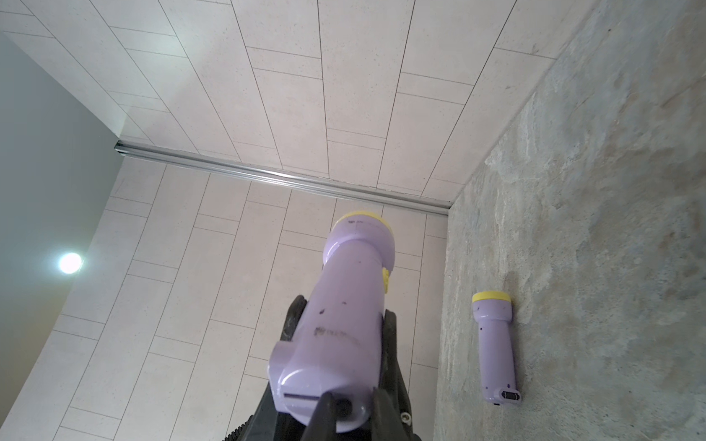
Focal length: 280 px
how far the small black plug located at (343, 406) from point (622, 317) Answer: around 24.5 centimeters
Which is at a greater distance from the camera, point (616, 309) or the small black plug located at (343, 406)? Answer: point (616, 309)
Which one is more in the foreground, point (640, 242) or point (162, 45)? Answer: point (640, 242)
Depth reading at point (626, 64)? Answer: around 26.7 centimeters
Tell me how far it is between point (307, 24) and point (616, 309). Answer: around 49.2 centimeters
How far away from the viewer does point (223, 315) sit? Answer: around 68.5 centimeters
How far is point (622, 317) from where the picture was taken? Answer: around 21.5 centimeters
